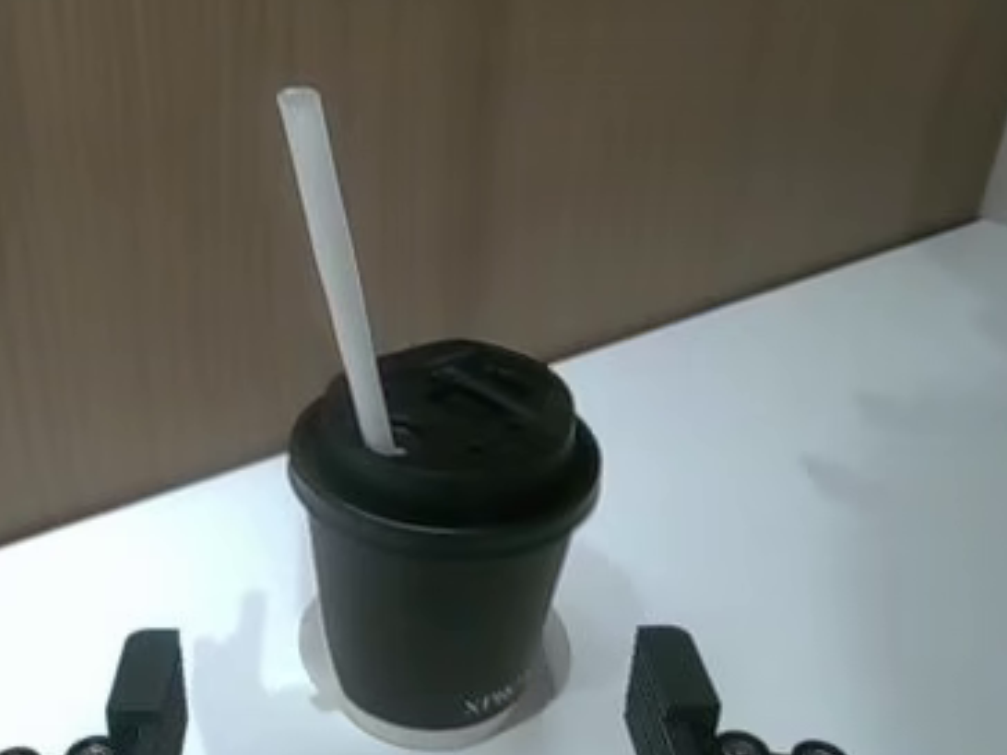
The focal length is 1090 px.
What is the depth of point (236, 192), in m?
0.408
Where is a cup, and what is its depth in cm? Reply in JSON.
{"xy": [441, 537], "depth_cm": 28.6}
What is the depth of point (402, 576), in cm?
29.6
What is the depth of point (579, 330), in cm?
55.5
